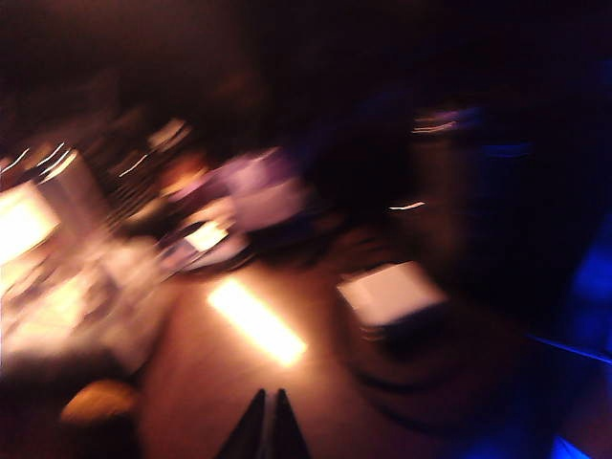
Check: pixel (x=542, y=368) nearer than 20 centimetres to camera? No.
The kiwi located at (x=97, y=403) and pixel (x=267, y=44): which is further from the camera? Pixel (x=267, y=44).
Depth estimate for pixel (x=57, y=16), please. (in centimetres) About 104.8 centimetres.
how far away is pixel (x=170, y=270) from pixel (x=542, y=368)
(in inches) About 19.2 inches.
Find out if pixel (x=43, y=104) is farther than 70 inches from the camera No.
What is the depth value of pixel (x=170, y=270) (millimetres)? About 642 millimetres.
